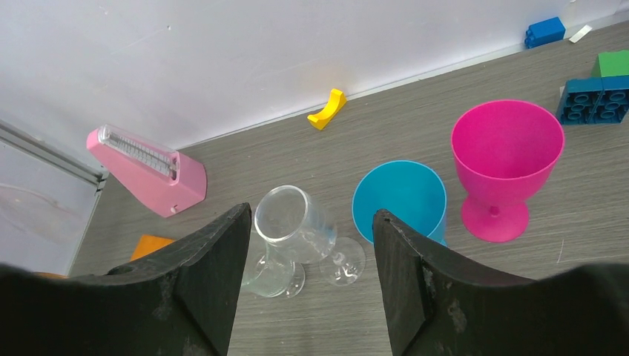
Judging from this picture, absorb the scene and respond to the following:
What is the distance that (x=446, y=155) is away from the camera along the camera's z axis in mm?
464

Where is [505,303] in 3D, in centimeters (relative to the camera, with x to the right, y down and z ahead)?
(2.8, 1.8, 4.7)

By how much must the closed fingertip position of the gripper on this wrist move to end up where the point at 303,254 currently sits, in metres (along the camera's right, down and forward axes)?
(-0.010, 0.059, 0.175)

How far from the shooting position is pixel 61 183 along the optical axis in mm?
771

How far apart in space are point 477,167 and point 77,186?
35.73 inches

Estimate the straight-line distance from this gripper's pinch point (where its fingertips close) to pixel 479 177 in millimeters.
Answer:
181

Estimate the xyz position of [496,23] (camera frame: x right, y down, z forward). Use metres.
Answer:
(0.281, -0.243, 0.495)

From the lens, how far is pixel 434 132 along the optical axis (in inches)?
19.31

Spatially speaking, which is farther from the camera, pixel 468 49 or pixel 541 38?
pixel 468 49

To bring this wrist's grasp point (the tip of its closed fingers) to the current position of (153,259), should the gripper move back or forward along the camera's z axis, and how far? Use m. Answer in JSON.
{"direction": "back", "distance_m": 0.065}

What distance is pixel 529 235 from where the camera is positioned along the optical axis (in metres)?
0.37

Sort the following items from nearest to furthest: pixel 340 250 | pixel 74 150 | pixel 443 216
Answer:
1. pixel 443 216
2. pixel 340 250
3. pixel 74 150

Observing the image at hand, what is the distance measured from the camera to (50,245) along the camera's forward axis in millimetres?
729

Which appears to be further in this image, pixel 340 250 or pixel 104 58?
pixel 104 58

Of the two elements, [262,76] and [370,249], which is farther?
[262,76]

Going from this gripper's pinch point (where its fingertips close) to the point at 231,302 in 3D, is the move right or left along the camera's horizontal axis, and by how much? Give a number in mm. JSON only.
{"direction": "left", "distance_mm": 28}

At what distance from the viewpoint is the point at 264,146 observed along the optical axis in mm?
622

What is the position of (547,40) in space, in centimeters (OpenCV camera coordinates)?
(35.2, -21.1, 48.4)

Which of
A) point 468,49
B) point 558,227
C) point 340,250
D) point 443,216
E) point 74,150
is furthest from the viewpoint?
point 74,150

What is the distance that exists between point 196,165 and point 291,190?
385 millimetres

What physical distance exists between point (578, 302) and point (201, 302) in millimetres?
82

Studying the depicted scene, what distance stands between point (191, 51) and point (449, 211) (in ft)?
1.56

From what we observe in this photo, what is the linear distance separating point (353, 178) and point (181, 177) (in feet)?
1.03

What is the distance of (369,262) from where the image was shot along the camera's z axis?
0.43 m

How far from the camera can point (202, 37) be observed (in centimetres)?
51.1

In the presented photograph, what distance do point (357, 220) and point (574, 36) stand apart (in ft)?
1.51

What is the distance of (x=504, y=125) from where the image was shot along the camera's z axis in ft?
0.98
